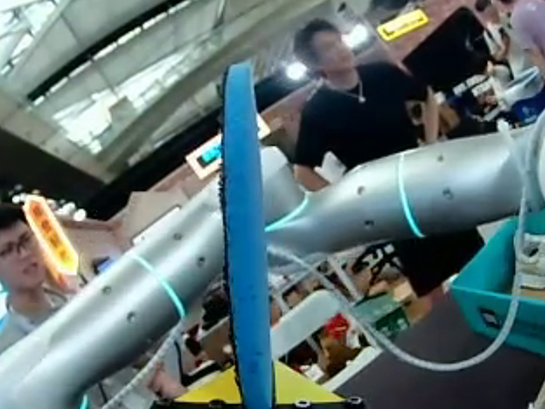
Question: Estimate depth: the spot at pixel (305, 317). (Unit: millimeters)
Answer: 1684

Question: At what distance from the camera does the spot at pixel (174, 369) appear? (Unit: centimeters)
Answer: 298.0

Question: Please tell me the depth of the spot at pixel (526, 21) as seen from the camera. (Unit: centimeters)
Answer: 184.9

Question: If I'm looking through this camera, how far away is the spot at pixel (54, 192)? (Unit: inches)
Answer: 240.3

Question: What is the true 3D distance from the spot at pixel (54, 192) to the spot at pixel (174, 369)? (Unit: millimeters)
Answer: 4843

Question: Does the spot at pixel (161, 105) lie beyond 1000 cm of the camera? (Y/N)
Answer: N

